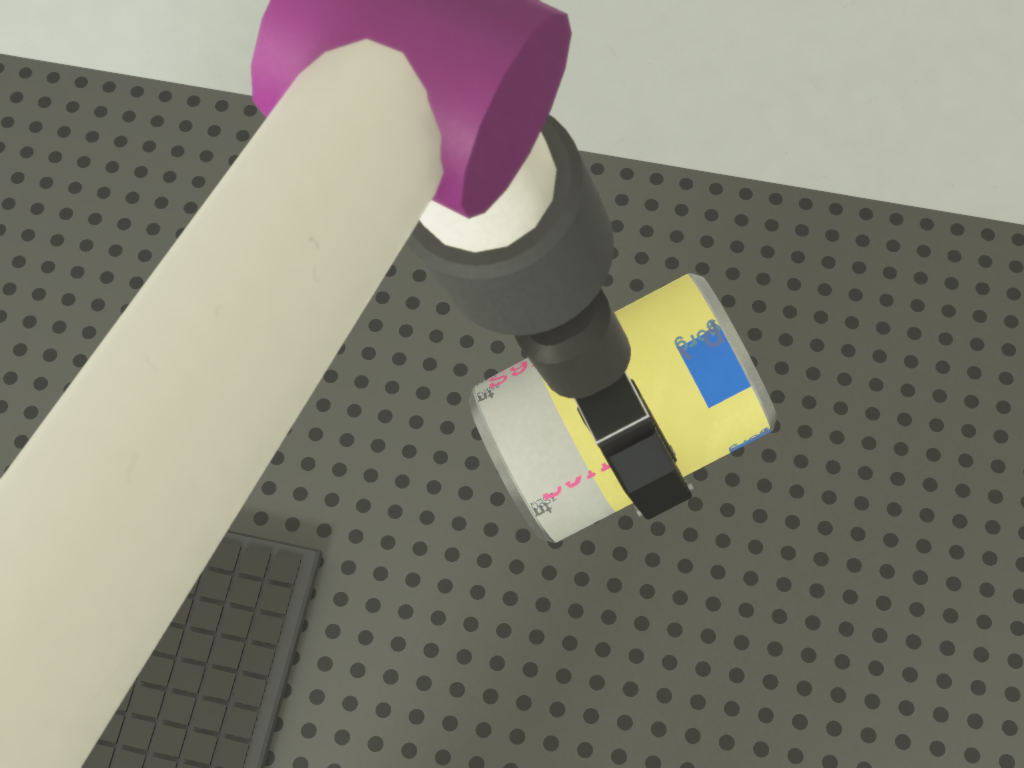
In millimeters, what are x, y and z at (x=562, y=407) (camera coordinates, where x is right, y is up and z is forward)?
(20, -9, 646)

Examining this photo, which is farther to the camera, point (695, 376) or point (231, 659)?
point (231, 659)

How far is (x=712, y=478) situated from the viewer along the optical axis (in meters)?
1.022

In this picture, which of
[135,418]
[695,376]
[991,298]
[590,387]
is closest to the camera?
[135,418]

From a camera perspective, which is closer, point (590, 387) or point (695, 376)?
point (590, 387)

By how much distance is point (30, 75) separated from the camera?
113.9cm

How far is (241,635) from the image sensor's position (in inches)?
38.16

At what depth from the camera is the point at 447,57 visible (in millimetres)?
377

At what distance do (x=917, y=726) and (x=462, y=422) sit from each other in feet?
1.096

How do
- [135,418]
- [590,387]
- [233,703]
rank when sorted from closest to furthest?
[135,418] < [590,387] < [233,703]

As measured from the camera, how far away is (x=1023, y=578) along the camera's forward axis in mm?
996

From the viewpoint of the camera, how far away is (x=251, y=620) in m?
0.974

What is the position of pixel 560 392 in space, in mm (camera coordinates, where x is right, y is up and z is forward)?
(16, -3, 544)

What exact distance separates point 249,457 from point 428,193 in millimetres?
86

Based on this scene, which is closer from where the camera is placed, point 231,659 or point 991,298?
point 231,659

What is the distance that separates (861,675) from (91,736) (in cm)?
74.4

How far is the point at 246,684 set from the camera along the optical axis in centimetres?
95.8

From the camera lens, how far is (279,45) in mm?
388

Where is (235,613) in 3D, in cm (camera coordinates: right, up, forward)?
(-16.6, -13.8, 97.4)

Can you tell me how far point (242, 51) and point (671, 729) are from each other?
1.278 metres

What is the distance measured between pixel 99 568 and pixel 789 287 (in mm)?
822

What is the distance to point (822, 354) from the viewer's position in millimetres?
1053

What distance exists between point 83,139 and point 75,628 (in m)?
0.882
